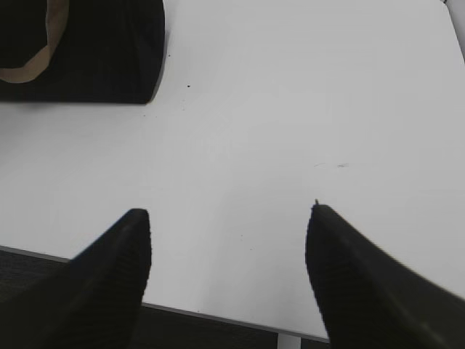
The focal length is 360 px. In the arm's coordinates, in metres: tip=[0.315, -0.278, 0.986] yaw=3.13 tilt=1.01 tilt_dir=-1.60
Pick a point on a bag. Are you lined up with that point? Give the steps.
Bag: at (25, 18)
Spot straight below the gripper: (218, 331)
Offset right in the image ≈ -0.196 m
Offset up in the image ≈ 0.273 m
Image right, in the arm's axes = (cos(yaw), sin(yaw)) = (cos(3.13), sin(3.13)) = (-1.000, 0.012)
Image up, in the arm's axes = (-sin(yaw), cos(yaw)) = (-0.012, -1.000)
Move = offset right * image right + offset up * image up = -0.196 * (-1.000, 0.012) + 0.273 * (-0.012, -1.000) = (0.193, -0.275) m
Goal = tip + move = (0.315, -0.278) + (0.193, -0.275) = (0.508, -0.553) m
Length of the move = sqrt(0.193^2 + (-0.275)^2) = 0.336 m
Lined up (within 0.02 m)? 0.336 >= 0.02, so no
